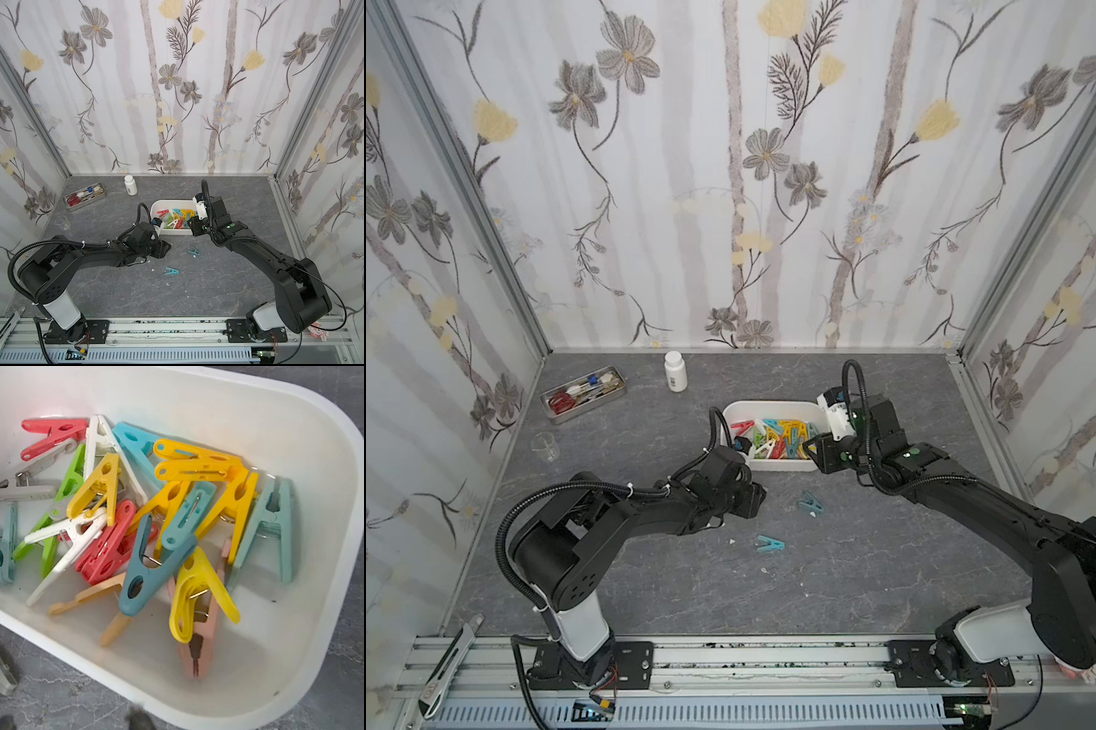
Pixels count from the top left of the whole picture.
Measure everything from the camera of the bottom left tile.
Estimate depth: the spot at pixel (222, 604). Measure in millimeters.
200 mm
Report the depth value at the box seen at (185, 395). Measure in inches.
9.0 in
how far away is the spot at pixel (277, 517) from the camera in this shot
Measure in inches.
9.5 in
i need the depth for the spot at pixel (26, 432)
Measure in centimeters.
27.4 cm
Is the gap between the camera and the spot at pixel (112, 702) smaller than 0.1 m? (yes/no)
no
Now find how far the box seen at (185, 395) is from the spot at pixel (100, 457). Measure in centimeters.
7.0 cm
